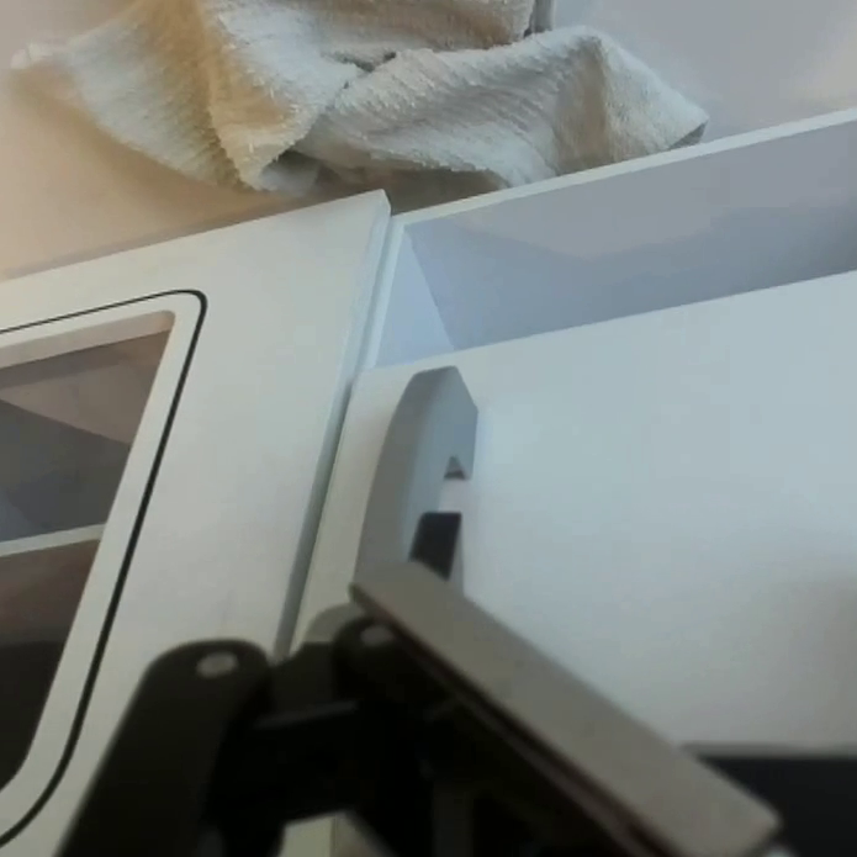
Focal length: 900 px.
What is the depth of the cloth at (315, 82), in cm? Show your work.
Physical size ≈ 25.2 cm
Edge pixels: (32, 82), (662, 82)
Size in the image = 662 - 32 = 630 px
Depth = focal length * physical size / size in the image = 900 * 25.2 / 630 = 36.0 cm
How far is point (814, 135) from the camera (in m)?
0.328
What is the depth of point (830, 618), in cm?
17.4
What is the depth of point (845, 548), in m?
0.185
